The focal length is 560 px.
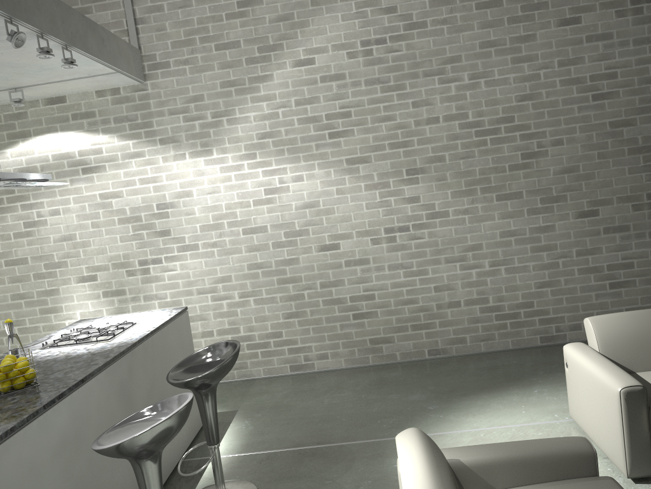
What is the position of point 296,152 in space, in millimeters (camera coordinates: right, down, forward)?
(-275, -873, 5356)

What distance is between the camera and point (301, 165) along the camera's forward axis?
5365mm

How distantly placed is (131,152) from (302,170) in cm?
166

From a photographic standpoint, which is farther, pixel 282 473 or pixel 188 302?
pixel 188 302

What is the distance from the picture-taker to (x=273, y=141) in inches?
211

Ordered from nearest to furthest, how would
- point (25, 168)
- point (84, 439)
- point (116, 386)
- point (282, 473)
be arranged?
point (84, 439) → point (116, 386) → point (282, 473) → point (25, 168)

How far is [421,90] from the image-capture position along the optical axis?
5232 millimetres

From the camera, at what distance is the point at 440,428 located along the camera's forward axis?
393cm

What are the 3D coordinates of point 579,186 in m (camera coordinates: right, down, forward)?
(2.36, -0.53, 5.23)

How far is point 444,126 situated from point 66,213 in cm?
375

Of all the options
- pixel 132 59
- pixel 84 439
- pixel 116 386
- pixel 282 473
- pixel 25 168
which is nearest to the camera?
pixel 84 439

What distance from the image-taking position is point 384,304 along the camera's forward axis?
17.9ft

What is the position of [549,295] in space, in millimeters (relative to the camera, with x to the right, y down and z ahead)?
(2125, 479, 5346)

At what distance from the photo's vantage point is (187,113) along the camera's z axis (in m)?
5.38

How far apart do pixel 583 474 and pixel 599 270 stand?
11.1 feet

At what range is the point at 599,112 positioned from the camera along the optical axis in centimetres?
515

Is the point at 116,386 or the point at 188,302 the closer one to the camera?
the point at 116,386

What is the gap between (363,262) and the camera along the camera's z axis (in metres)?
5.42

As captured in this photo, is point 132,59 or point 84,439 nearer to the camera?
point 84,439

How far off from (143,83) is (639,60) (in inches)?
181

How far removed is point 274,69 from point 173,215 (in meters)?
1.70

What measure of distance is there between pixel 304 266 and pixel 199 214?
3.75 feet

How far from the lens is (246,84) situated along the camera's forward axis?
5322 mm
